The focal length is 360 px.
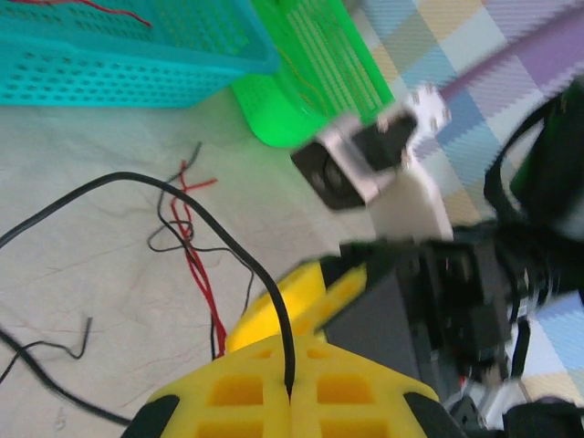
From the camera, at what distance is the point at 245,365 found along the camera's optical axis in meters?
0.074

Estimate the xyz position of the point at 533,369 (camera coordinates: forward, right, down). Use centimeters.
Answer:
(62.3, 43.4, 26.2)

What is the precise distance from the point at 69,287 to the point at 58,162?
0.098 metres

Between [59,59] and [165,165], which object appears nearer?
[59,59]

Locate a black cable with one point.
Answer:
(132, 176)

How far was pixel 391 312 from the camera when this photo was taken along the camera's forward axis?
0.129m

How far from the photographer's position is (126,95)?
30.0 cm

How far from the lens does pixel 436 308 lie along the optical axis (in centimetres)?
13.8

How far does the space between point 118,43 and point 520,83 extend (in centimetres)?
63.3

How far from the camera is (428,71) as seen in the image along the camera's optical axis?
689 mm

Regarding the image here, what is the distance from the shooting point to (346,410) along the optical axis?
0.194 feet

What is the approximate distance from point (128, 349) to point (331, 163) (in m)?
0.191

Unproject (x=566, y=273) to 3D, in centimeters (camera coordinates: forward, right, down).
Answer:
(17.8, 14.0, 2.7)

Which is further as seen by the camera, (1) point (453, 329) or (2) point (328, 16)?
(2) point (328, 16)

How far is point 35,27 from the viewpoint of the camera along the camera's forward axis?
0.608 feet

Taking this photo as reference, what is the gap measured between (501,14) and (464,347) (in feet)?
2.237

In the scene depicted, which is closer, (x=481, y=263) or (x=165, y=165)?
(x=481, y=263)

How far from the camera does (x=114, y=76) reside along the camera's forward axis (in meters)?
0.261
